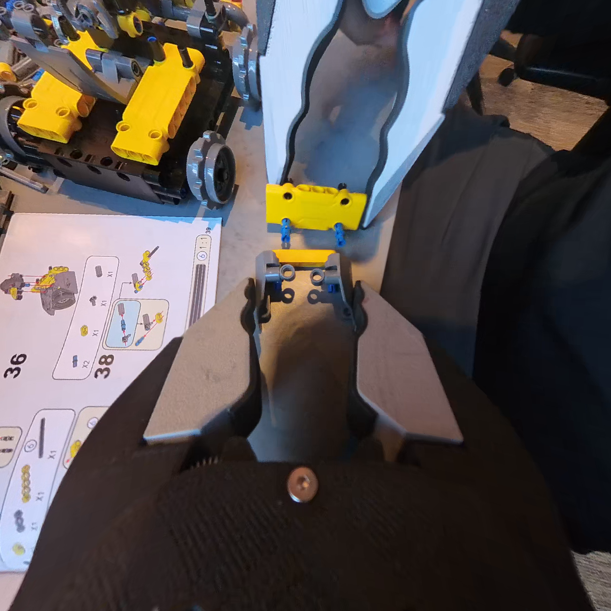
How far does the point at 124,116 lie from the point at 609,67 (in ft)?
1.37

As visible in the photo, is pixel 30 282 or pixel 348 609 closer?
pixel 348 609

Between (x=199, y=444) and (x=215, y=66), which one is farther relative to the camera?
(x=215, y=66)

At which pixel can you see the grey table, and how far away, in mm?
[244,205], 166 mm

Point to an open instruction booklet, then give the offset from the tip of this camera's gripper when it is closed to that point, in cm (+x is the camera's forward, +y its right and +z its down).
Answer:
(99, 314), offset (-0.8, -11.6, 2.0)

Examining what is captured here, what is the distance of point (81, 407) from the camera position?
0.13 m

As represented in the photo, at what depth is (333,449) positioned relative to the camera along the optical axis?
0.444ft

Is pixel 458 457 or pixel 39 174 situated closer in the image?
pixel 458 457

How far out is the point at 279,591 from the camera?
0.125 feet

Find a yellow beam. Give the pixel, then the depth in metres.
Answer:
[305,257], 0.149 metres

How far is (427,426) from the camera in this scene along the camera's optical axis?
64 millimetres

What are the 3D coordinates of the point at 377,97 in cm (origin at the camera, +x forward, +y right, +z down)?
(19.1, 5.4, -15.5)

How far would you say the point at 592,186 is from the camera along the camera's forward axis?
19.7cm

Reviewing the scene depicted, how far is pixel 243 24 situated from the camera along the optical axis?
6.63 inches

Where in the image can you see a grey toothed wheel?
[213, 172]

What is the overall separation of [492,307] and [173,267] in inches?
10.34

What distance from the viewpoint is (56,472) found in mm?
116

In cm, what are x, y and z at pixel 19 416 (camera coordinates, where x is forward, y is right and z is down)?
(12.3, -13.8, 5.4)

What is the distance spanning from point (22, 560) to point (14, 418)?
0.06m

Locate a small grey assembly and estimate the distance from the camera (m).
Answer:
[302,277], 0.156 m

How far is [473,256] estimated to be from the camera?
24.8cm

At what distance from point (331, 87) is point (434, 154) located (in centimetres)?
14.8
